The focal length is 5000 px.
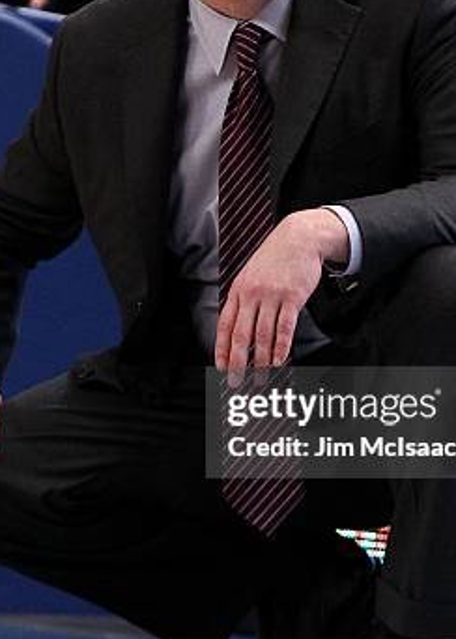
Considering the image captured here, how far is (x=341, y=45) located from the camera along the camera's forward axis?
7131 millimetres

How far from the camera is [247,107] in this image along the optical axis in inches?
286

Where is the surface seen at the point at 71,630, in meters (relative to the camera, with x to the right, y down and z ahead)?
(-0.28, 0.57, 9.12)

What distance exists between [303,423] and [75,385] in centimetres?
49

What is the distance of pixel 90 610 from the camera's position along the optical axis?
30.9 feet

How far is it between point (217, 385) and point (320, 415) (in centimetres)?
18

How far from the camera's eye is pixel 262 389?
7185 mm

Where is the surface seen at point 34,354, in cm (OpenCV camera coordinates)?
(-36, 7, 943)

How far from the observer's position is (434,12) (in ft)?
23.3

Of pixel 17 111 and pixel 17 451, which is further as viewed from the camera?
pixel 17 111

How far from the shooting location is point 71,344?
9411mm

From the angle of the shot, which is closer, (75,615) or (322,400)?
(322,400)

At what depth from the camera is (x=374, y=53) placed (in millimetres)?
7109

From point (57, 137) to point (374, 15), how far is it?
2.19ft

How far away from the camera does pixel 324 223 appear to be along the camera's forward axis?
6630 millimetres

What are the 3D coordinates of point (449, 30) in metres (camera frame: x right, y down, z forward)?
(0.31, -0.41, 7.06)

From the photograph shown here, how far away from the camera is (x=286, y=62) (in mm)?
7161

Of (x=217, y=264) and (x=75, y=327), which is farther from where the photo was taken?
(x=75, y=327)

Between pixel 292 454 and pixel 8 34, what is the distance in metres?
2.41

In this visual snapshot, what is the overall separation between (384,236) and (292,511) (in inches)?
28.9

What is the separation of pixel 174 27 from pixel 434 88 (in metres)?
0.58
